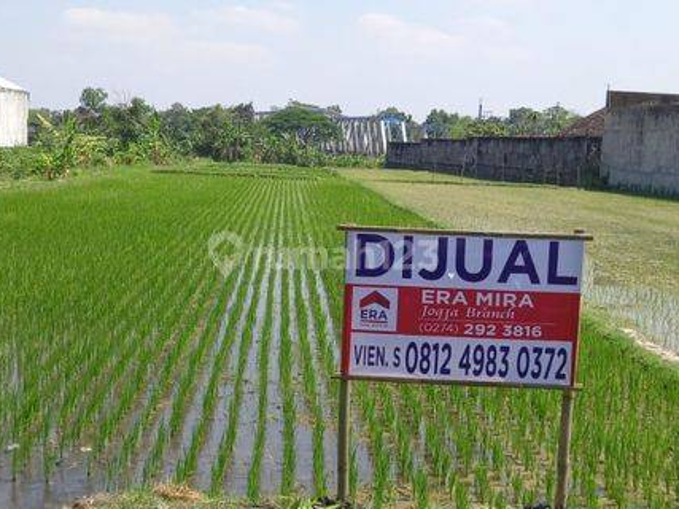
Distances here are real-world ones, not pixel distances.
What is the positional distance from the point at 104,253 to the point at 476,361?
29.1 ft

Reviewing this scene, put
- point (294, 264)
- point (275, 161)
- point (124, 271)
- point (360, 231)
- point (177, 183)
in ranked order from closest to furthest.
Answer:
point (360, 231), point (124, 271), point (294, 264), point (177, 183), point (275, 161)

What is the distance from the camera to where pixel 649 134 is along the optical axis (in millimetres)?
34162

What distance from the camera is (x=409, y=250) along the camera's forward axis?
436cm

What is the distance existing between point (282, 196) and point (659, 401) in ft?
73.7

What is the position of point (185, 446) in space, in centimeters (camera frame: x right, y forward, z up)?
(-76, 516, -94)

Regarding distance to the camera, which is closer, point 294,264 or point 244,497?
point 244,497

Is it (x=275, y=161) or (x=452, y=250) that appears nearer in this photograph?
(x=452, y=250)

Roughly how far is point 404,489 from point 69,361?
2901 mm

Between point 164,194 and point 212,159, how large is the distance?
4178 centimetres

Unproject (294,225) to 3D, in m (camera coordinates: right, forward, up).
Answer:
(-0.79, 18.82, 0.52)

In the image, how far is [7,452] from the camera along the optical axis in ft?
16.0

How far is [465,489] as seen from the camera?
4.67 metres

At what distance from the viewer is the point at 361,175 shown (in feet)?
164

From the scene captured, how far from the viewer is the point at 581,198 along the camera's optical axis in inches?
1231

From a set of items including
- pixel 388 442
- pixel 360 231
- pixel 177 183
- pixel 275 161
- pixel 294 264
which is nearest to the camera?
pixel 360 231

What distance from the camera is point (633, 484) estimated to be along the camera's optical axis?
4.80m

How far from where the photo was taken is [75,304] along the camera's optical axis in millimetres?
8888

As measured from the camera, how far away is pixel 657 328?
9.08 metres

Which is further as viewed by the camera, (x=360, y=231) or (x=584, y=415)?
(x=584, y=415)

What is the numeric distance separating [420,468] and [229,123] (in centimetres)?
6367

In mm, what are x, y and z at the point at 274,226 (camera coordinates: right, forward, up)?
(-1143, 18500, 488)

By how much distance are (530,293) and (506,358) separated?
288 mm
